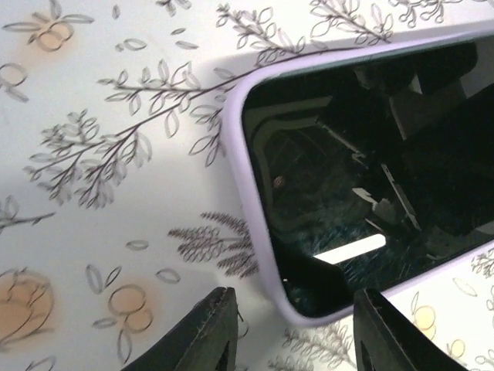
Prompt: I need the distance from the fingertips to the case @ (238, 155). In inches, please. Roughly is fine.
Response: 2 inches

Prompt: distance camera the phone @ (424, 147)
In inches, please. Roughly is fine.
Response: 4 inches

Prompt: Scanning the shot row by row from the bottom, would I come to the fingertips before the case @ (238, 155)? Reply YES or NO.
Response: YES

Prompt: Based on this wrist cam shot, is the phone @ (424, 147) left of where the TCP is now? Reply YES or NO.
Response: NO

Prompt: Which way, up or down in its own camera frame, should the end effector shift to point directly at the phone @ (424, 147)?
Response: Up

